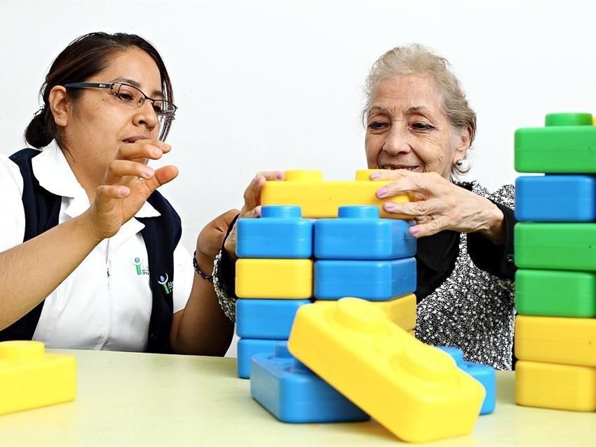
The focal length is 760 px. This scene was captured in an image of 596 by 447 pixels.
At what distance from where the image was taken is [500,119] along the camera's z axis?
2214mm

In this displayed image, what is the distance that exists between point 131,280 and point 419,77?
800 mm

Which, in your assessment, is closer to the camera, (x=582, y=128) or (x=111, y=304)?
(x=582, y=128)

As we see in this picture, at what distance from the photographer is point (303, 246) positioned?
964mm

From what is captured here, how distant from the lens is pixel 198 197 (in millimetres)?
2361

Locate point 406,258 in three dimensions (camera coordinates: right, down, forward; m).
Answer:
(0.15, 0.05, 1.04)

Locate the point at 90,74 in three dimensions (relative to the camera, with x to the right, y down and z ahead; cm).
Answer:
(-49, -35, 179)

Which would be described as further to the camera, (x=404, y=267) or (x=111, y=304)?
(x=111, y=304)

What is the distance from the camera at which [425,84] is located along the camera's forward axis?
68.6 inches

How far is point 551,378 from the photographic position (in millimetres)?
851

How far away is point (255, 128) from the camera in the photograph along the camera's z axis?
2324mm

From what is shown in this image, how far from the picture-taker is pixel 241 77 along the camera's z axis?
7.65ft

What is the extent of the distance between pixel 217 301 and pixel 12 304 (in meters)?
0.53

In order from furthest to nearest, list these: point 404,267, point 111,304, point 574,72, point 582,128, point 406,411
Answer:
point 574,72, point 111,304, point 404,267, point 582,128, point 406,411

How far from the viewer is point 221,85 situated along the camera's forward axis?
235cm

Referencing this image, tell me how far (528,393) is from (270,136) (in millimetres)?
1558

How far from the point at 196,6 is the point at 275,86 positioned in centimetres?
36

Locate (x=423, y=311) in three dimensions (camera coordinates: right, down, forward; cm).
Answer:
(25, 18, 153)

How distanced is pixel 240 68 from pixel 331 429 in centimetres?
172

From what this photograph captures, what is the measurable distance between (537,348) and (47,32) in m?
2.05

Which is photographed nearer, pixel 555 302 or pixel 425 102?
pixel 555 302

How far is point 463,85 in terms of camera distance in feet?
7.19

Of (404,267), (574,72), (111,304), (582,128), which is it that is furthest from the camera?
(574,72)
